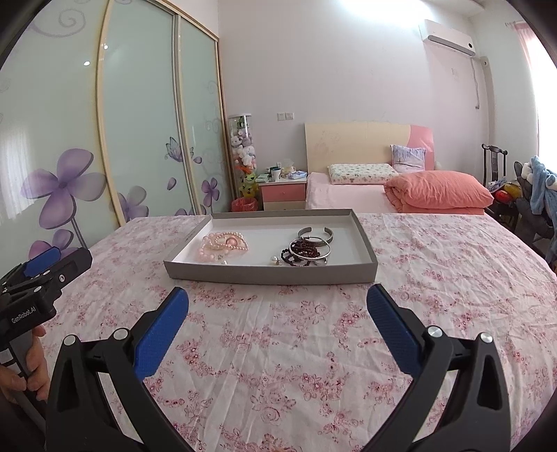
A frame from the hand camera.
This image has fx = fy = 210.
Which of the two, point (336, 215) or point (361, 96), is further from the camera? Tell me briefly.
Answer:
From the camera's viewpoint, the farther of point (336, 215) and point (361, 96) is point (361, 96).
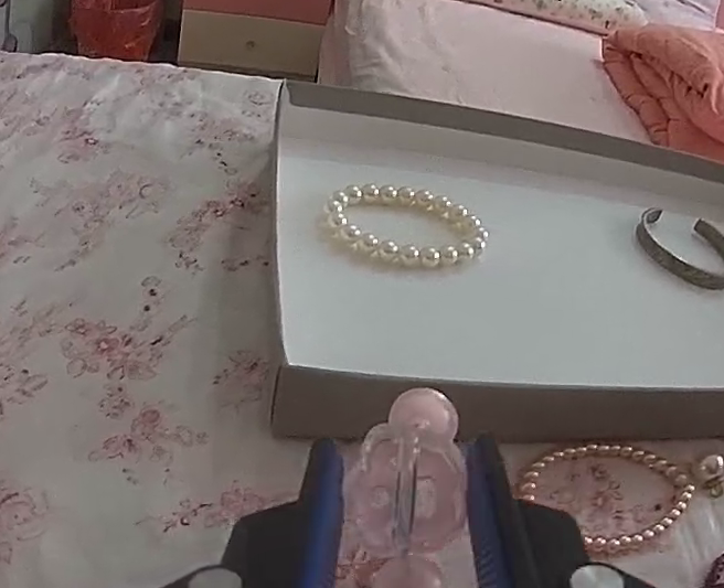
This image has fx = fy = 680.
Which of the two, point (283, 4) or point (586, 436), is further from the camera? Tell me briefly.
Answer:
From the camera's viewpoint, the farther of point (283, 4) and point (586, 436) is point (283, 4).
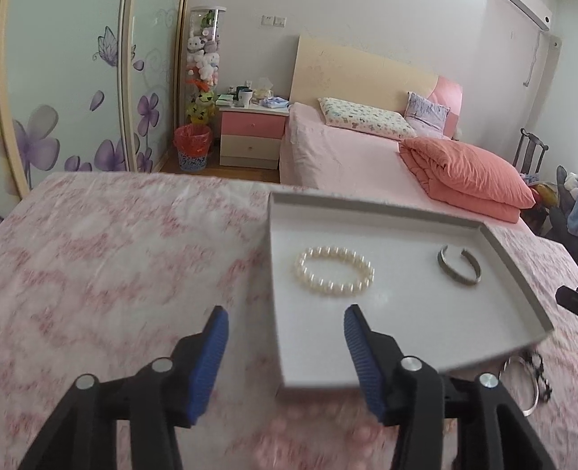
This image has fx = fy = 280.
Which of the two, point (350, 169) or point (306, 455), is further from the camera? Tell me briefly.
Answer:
From the camera's viewpoint, the farther of point (350, 169) and point (306, 455) is point (350, 169).
